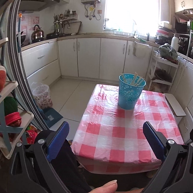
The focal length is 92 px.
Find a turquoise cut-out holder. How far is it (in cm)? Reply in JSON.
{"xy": [129, 93], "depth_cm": 41.2}
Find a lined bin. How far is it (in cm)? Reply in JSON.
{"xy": [42, 95], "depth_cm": 81.9}
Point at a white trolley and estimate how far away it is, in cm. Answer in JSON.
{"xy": [167, 62], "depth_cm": 86.5}
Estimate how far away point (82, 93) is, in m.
1.276
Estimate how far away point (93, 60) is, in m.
1.311
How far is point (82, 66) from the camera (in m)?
1.396
